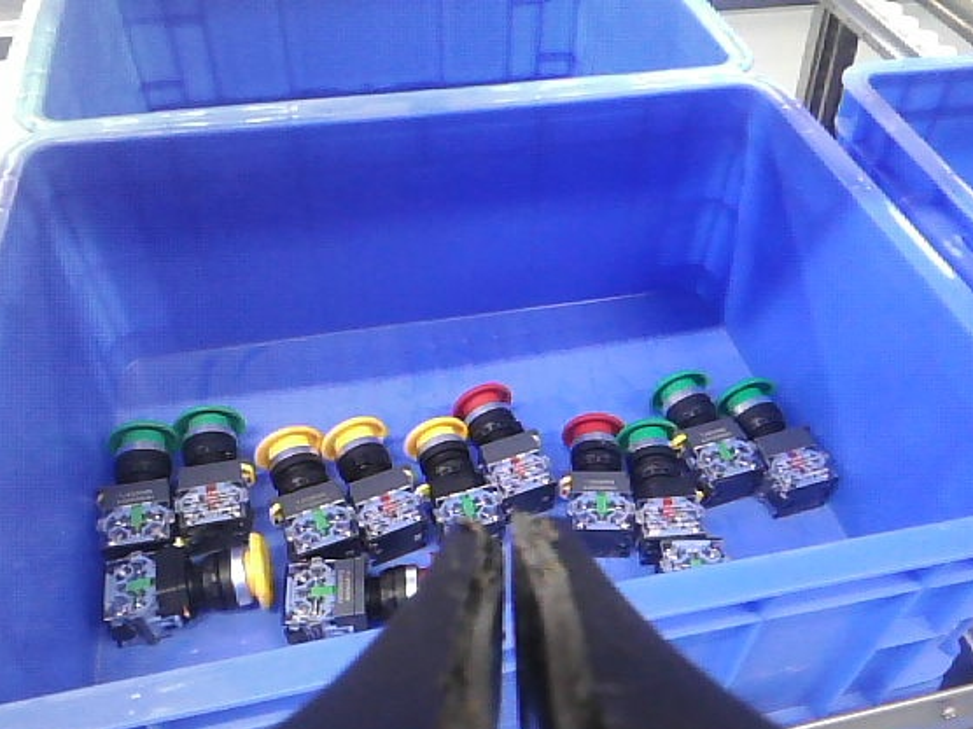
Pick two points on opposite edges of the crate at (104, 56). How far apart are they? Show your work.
Real size ≈ 42.2 cm
Opposite edges: (27, 62), (748, 62)
Apparent size = 748 - 27 = 721 px
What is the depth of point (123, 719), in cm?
24.4
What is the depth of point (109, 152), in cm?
44.5
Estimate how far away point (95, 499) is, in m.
0.445
